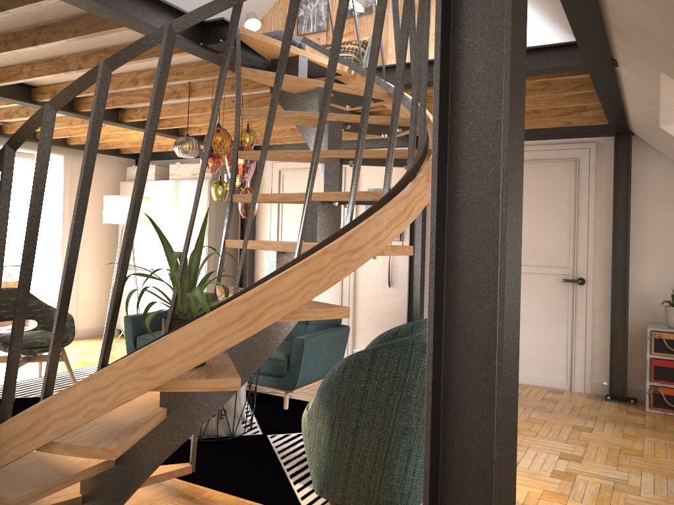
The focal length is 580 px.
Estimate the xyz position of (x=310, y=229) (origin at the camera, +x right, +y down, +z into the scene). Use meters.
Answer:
(-0.12, 0.01, 2.67)

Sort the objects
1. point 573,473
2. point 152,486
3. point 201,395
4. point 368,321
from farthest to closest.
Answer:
point 368,321 > point 573,473 > point 152,486 > point 201,395

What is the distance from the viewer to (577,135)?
5.32m

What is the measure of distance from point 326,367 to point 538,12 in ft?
10.1

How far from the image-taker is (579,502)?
3.08 metres

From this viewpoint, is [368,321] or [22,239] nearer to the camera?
[368,321]

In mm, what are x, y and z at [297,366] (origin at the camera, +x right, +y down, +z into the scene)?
(-305, 1065, 4467)

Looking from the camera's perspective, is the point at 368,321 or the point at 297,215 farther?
the point at 297,215

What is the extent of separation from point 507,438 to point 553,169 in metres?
4.93

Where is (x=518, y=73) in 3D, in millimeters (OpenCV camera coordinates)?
(330, -281, 1059)

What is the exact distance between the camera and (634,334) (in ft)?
17.0

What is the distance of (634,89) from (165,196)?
17.6 ft

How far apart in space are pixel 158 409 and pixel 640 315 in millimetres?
4426

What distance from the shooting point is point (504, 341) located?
995 mm

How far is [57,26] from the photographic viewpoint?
3143 millimetres

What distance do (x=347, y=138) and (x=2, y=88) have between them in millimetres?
3106

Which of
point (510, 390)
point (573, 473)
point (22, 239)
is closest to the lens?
point (510, 390)

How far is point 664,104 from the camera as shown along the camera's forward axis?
11.2 ft

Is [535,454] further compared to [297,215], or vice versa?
[297,215]

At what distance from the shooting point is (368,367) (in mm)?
2722

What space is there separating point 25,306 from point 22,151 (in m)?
5.47

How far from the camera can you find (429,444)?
1.05m

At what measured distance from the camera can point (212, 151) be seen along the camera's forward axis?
162 inches
